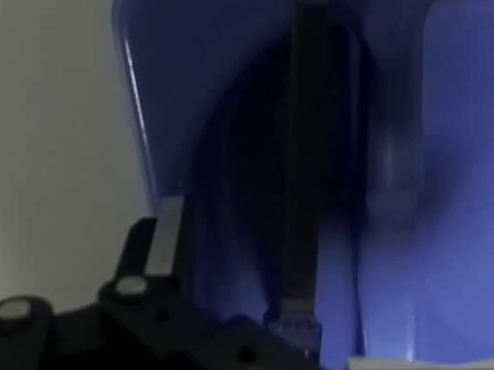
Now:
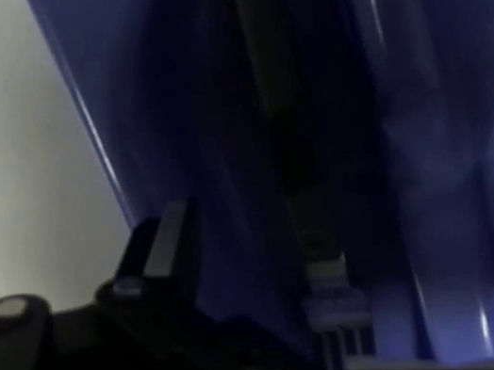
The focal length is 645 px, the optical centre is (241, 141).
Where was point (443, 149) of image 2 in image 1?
[408, 226]
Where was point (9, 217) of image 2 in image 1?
[33, 218]
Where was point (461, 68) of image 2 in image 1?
[431, 166]
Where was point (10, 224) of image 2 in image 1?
[33, 224]
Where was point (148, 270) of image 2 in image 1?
on the gripper
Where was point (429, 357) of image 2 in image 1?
out of view
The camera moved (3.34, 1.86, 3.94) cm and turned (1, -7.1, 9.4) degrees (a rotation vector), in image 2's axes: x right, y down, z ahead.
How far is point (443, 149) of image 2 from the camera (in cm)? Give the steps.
In image 1: (408, 226)
Lens distortion: small
Corrected for the turn = (408, 226) rotated by (-1, 7.1, -9.4) degrees = (510, 205)
Disparity in x = 510 - 443 = 67 px
Pixels from centre = 510 - 241 = 269 px
Depth = (focal length * move right - pixels from centre * move ahead) / disparity = (645 * 3.34 - 269 * 3.94) / 67 = (2154.3 - 1059.86) / 67 = 1094.44 / 67 = 16.3 cm
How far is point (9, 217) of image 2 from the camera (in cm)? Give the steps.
In image 1: (33, 218)
Lens distortion: small
Corrected for the turn = (33, 218) rotated by (-1, 7.1, -9.4) degrees = (133, 253)
Disparity in x = 133 - 9 = 124 px
Pixels from centre = 133 - 241 = -108 px
Depth = (focal length * move right - pixels from centre * move ahead) / disparity = (645 * 3.34 - (-108) * 3.94) / 124 = (2154.3 - (-425.52)) / 124 = 2579.82 / 124 = 20.8 cm
